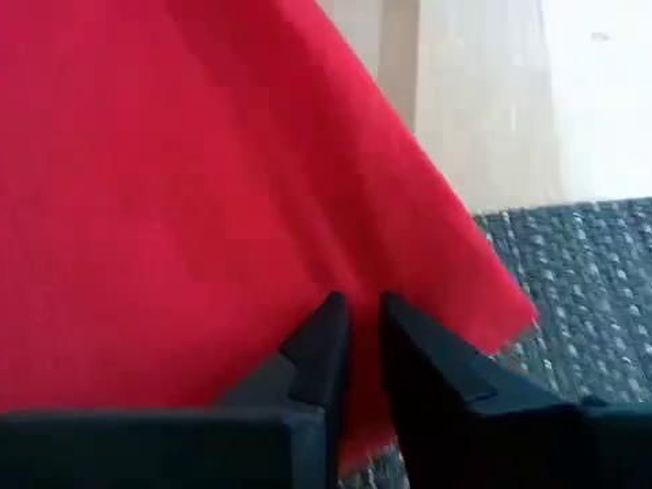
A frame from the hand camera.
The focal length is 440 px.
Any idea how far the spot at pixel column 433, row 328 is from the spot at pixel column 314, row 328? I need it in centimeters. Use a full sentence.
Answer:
Between the spot at pixel column 433, row 328 and the spot at pixel column 314, row 328, the distance is 2.3 cm.
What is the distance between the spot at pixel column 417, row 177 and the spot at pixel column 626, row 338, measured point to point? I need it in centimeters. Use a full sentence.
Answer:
In the real scene, the spot at pixel column 417, row 177 and the spot at pixel column 626, row 338 are separated by 7.6 cm, point to point.
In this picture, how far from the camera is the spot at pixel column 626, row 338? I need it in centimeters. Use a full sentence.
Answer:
The depth at the spot at pixel column 626, row 338 is 12.3 cm.
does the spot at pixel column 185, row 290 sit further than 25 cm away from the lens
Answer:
No.
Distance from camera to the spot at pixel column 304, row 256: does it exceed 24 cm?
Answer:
No.
